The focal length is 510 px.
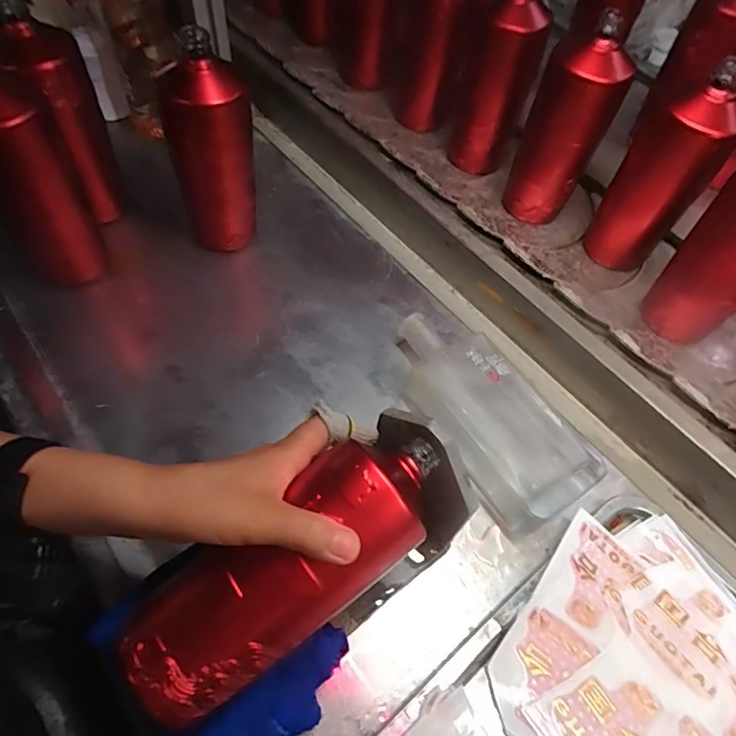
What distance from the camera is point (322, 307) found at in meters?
0.565

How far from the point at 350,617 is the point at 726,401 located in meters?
0.426

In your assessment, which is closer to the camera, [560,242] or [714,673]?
[714,673]

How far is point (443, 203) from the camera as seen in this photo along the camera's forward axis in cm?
66.2

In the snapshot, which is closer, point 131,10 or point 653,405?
point 653,405

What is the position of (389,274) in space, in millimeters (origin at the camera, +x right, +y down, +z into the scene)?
(27, -112, 615)

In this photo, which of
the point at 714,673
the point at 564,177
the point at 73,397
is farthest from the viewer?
the point at 564,177

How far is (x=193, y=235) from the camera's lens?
23.34 inches

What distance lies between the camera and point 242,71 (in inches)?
32.42

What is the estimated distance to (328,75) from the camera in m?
0.822

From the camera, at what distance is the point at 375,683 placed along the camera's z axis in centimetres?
36.8

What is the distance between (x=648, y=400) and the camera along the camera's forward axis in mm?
500

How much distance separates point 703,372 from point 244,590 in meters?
0.500

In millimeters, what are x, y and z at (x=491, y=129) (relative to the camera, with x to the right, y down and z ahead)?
(158, -306, 654)

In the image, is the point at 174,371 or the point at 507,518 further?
the point at 174,371

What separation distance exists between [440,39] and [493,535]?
2.147 feet

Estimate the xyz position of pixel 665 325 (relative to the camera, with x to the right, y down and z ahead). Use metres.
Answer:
(0.318, -0.046, 0.545)

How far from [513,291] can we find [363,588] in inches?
14.58

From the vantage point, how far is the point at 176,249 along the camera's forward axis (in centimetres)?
59.2

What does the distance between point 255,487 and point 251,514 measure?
0.69 inches

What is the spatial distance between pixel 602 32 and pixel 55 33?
50.4cm

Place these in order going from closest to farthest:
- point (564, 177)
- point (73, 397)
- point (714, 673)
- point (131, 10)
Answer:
1. point (714, 673)
2. point (73, 397)
3. point (564, 177)
4. point (131, 10)

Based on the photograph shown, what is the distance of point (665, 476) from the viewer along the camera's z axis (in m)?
0.521
